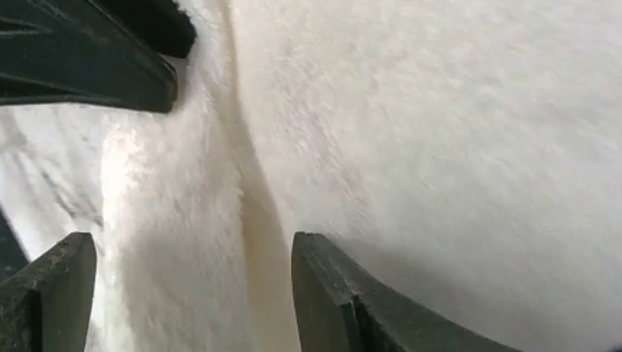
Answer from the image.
(1) From the camera, how far is the towel at column 485, row 86? Measure in centimetres. A rough figure will do.
Solution: 12
(2) Which of point column 74, row 44 or point column 562, row 193 is the shorter distance from the camera?
Solution: point column 562, row 193
(3) Please report the distance between the lens and point column 64, row 16. Measure in centimetres. A rough figure will do.
Solution: 13
(4) What distance is point column 528, row 328 from the camera at? Measure in centimetres. A rough figure will do.
Solution: 13
